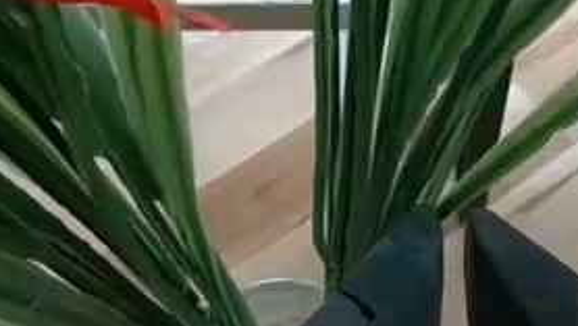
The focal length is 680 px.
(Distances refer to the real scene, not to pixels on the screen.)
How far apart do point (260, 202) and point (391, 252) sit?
0.764 feet

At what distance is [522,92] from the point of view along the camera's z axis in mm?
320

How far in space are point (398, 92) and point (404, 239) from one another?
0.115 ft

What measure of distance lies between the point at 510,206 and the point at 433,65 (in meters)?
0.200

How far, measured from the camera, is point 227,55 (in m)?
0.360

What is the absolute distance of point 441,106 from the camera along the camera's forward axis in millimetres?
116

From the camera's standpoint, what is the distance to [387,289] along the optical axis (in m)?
0.075

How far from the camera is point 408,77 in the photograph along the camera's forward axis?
11.5cm

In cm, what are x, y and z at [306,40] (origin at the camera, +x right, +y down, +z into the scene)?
(1.0, -6.5, 35.6)

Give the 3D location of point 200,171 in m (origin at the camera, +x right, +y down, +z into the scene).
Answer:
(-0.040, 0.003, 0.329)

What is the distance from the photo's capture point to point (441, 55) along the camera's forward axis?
11.3 cm

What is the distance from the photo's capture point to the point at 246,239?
31.0 centimetres

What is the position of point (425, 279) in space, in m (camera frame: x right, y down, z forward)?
(0.016, 0.014, 0.078)

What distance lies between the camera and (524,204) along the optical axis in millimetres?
295

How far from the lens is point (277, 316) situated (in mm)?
293
